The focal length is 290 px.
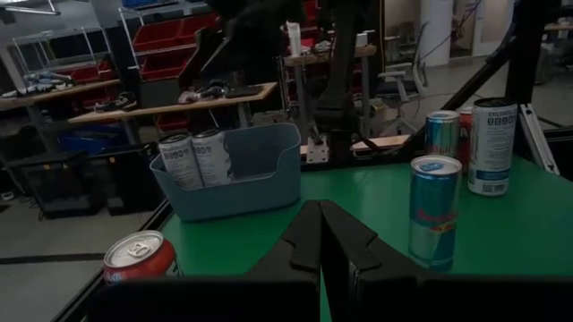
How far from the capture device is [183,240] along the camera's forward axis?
1.613 feet

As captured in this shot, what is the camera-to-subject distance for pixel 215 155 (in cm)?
50.4

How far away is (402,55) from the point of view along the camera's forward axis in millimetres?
4498

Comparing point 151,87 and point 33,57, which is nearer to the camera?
point 151,87

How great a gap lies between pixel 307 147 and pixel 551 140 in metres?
0.531

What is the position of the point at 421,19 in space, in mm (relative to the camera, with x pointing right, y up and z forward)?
(2061, 2240, 4457)

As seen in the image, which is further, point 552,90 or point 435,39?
point 435,39

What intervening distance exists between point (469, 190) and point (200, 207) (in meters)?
0.475

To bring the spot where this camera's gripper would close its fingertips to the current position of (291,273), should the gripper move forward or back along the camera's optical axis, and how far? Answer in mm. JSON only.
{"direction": "back", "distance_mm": 52}

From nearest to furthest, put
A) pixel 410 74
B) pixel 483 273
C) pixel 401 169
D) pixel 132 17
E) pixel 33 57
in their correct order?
pixel 483 273 < pixel 401 169 < pixel 410 74 < pixel 132 17 < pixel 33 57

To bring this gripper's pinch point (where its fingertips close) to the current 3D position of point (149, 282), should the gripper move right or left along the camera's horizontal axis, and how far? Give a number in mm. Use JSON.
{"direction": "left", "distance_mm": 27}

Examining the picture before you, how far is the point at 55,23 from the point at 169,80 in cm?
300.5

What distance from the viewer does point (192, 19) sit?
342.0 centimetres

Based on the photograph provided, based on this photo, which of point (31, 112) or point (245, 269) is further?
point (31, 112)

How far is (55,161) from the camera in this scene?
2349 millimetres

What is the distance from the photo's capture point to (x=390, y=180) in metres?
0.584

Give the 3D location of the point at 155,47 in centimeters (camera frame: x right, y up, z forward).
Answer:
(-157.8, 137.3, 341.4)

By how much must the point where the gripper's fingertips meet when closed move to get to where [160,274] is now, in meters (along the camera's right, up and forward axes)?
(-0.130, -0.085, 0.162)

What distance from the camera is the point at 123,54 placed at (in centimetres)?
378.3

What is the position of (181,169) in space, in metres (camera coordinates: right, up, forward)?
(-0.186, -0.010, 0.503)

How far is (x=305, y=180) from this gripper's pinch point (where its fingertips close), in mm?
531

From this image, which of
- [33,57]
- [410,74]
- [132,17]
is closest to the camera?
[410,74]

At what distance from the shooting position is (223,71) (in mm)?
362

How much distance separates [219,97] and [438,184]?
2.346 m

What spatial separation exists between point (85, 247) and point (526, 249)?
2476 millimetres

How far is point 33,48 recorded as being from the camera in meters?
4.251

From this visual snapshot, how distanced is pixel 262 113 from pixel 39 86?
2.357 m
